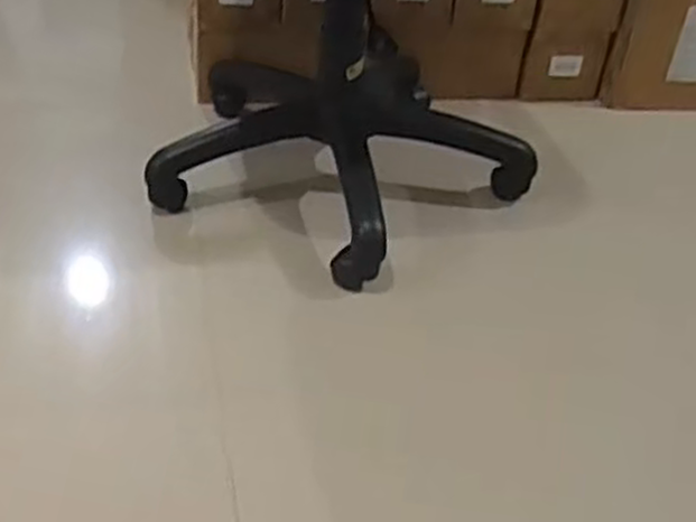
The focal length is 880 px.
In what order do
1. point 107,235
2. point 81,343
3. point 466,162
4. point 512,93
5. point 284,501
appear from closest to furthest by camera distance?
point 284,501, point 81,343, point 107,235, point 466,162, point 512,93

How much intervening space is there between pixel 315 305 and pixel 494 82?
26.33 inches

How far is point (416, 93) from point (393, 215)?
1.115 feet

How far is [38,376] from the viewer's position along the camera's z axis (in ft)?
3.40

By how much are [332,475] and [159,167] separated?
0.55m

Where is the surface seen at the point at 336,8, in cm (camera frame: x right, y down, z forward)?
(-1.6, -35.5, 123.4)

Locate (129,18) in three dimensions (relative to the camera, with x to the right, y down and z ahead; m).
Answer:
(-0.624, -0.695, 2.460)

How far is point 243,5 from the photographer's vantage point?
1496 millimetres

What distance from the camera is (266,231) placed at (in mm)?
1323

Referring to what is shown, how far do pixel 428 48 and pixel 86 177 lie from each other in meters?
0.65

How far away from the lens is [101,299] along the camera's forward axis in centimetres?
116.3

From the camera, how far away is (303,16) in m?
1.49

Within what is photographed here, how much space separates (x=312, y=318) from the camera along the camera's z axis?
116.9 centimetres

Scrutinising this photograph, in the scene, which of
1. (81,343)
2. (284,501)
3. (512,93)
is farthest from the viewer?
(512,93)

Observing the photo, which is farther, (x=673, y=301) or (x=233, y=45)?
(x=233, y=45)

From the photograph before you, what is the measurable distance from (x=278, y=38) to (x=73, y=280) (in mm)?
587

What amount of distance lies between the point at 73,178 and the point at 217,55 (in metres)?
0.34

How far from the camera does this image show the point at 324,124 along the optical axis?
127.6 centimetres

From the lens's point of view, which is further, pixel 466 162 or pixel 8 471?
pixel 466 162

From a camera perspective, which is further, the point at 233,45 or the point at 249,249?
the point at 233,45

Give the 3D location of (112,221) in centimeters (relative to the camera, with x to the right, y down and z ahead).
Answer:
(-35.7, -6.0, 131.3)

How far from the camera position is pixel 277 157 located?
144.7 centimetres

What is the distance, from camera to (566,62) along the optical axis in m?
1.61
